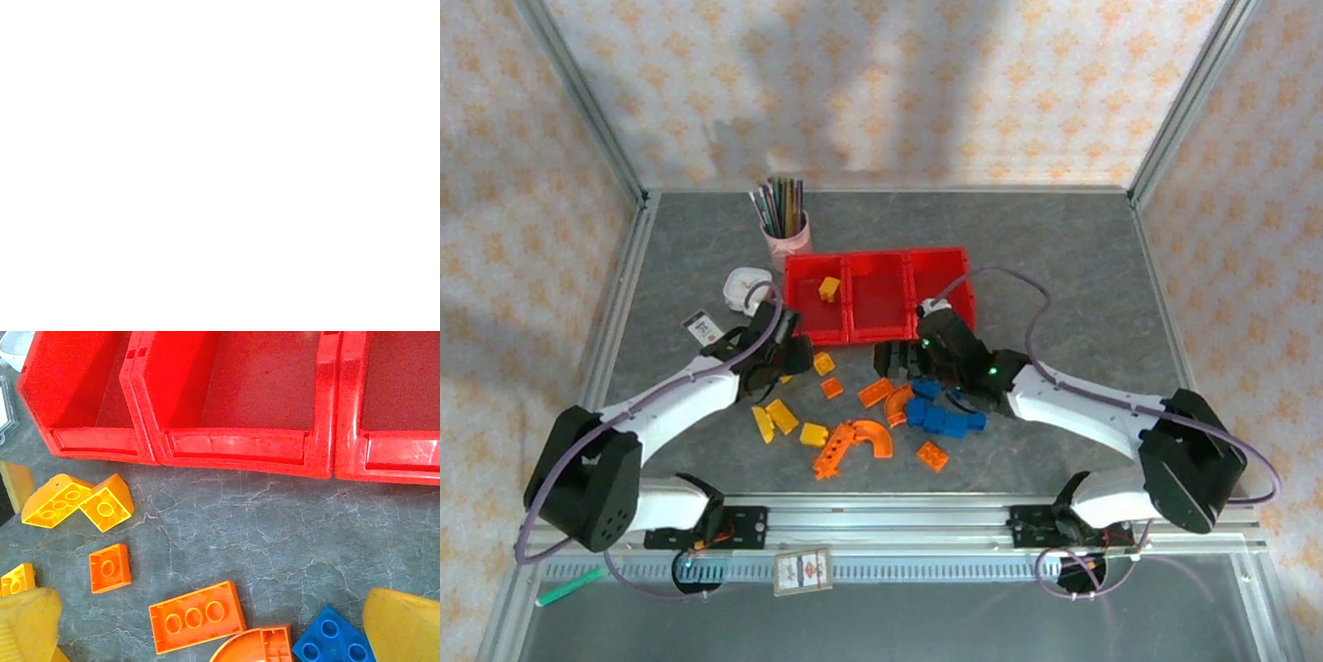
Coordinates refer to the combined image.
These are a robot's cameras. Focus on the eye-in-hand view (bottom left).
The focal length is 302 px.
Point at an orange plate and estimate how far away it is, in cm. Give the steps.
Position in the image: (195, 616)
Edges: (189, 594), (202, 642)
Span in pixels = √((202 - 189)² + (642 - 594)²) = 50 px
Actual span ≈ 3.2 cm
Depth = focal length × actual span / span in pixels = 302 × 3.2 / 50 = 19.3 cm
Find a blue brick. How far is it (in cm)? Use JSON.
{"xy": [336, 647], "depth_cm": 15.5}
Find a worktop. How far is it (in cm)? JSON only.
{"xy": [270, 515], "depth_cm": 20.9}
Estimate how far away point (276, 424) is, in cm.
22.2
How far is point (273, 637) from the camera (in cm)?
17.5
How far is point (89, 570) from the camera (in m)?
0.261
